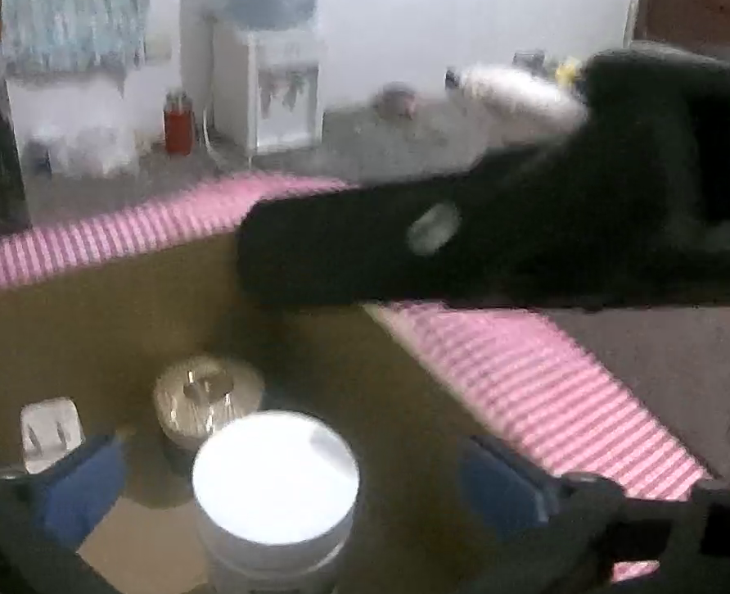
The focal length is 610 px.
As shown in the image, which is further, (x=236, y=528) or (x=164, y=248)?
(x=164, y=248)

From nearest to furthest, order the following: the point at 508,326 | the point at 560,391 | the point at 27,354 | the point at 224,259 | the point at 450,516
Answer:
the point at 450,516 < the point at 27,354 < the point at 224,259 < the point at 560,391 < the point at 508,326

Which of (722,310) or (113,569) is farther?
(722,310)

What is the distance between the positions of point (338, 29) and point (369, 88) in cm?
25.0

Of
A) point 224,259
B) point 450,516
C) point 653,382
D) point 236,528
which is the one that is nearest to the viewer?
point 236,528

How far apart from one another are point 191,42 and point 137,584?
1702 millimetres

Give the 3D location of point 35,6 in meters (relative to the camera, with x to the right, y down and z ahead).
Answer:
(-0.862, -0.791, 1.331)

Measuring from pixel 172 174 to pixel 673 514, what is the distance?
5.336 feet

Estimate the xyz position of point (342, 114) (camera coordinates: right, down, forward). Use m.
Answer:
(-0.067, -0.607, 1.976)

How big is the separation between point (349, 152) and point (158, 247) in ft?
5.029

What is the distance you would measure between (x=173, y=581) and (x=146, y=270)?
0.477ft

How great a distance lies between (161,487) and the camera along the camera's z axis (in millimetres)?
288

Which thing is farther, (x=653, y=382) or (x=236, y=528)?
(x=653, y=382)

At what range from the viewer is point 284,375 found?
334 millimetres

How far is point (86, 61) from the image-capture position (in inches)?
58.90

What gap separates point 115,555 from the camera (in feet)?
0.831

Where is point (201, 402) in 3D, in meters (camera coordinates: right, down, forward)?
(-0.078, 0.051, 0.285)

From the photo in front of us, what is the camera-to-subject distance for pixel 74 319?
26.0cm

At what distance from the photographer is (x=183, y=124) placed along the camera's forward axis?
1617 millimetres

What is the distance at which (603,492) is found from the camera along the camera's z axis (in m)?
0.094

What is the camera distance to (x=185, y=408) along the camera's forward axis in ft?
0.923

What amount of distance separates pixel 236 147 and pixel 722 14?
88.54 inches

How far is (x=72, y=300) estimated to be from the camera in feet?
0.836
